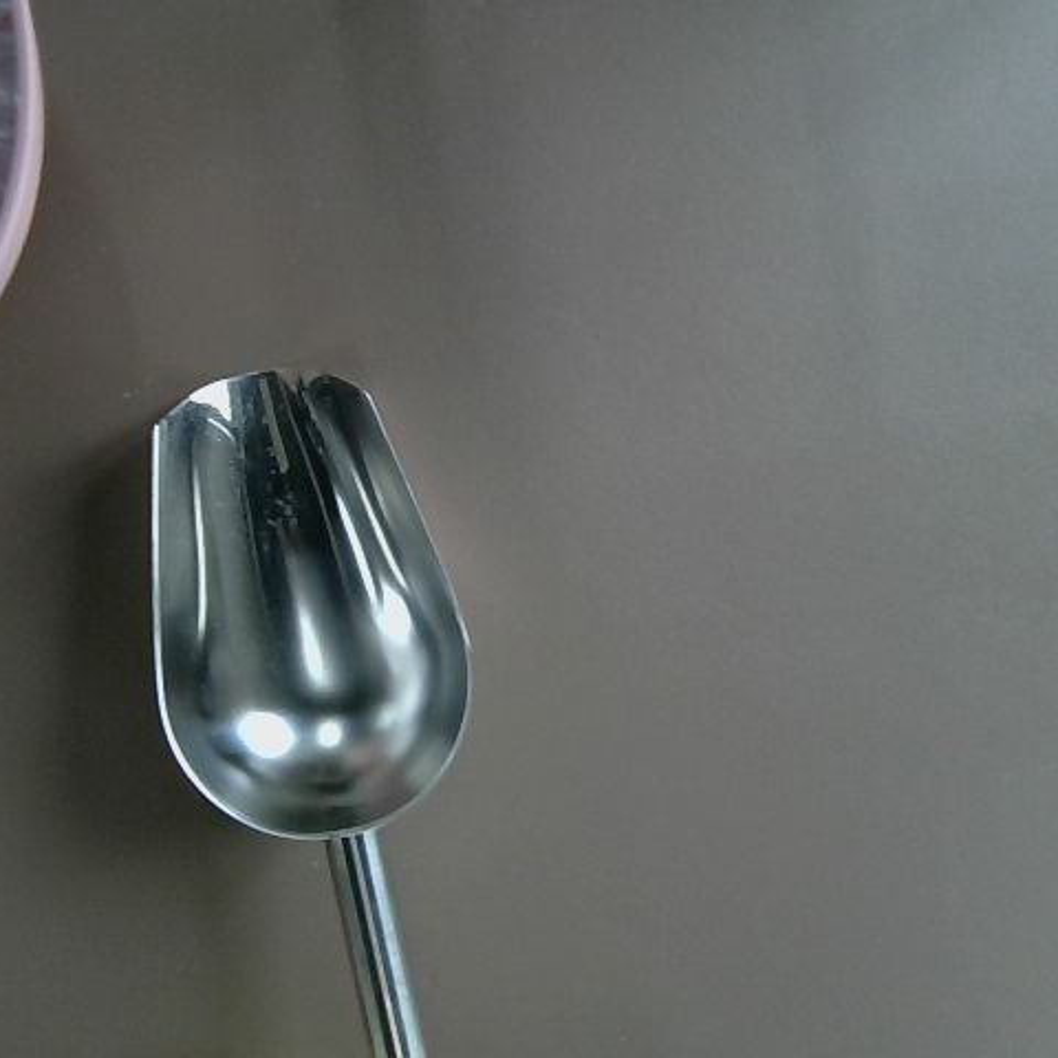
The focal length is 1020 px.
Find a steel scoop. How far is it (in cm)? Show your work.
Position in the image: (309, 633)
Edges: (163, 718), (465, 709)
Apparent size = √((465 − 163)² + (718 − 709)²) = 302 px
Actual size ≈ 9.2 cm
Depth = focal length × actual size ÷ apparent size = 1020 × 9.2 ÷ 302 = 31.1 cm
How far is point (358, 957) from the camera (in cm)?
31.4
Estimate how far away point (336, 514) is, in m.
0.327
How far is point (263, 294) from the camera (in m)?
0.333
